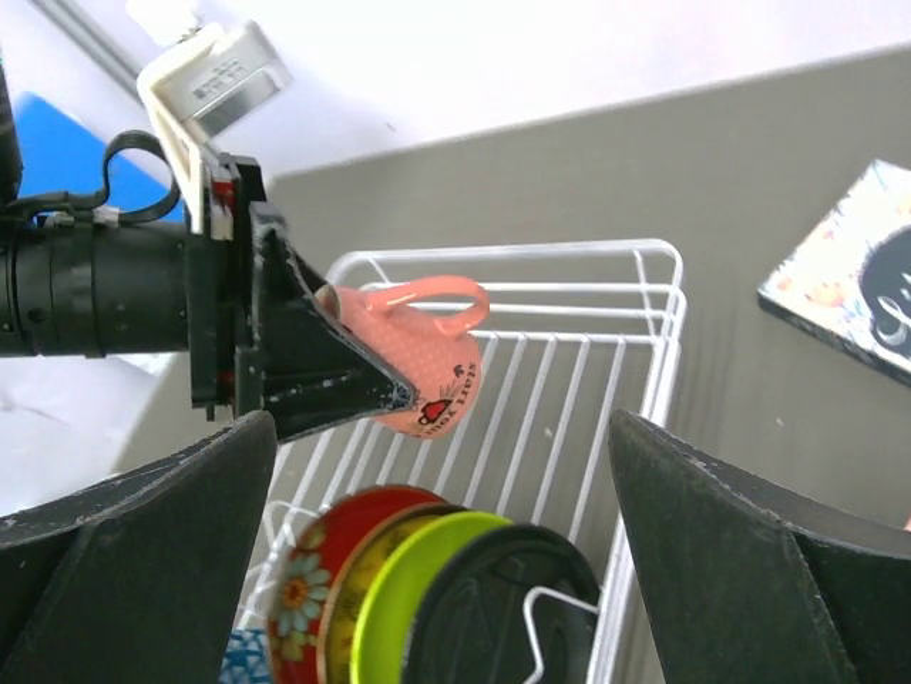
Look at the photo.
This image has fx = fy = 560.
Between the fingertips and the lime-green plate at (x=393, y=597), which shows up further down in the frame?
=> The lime-green plate at (x=393, y=597) is further down in the frame.
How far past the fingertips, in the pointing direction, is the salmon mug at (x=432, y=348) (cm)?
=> 10.0 centimetres from the fingertips.
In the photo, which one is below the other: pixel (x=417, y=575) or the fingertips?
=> Pixel (x=417, y=575) appears below the fingertips in the photo.
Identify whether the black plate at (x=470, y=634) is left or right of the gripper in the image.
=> Confirmed: right.
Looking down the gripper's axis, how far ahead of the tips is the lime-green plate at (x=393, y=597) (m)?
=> 0.012 metres or so.
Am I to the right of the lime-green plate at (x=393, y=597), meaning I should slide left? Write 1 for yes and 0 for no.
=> 1
